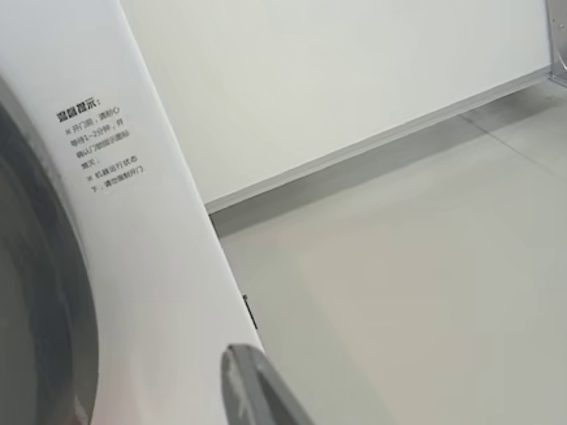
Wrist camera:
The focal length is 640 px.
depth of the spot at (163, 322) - 368mm
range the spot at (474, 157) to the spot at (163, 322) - 788mm
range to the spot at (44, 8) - 278mm
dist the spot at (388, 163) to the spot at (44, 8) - 889mm
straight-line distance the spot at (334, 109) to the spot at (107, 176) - 713mm
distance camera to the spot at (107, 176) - 318mm
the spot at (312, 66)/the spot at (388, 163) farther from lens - the spot at (388, 163)
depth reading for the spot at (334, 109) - 1003mm
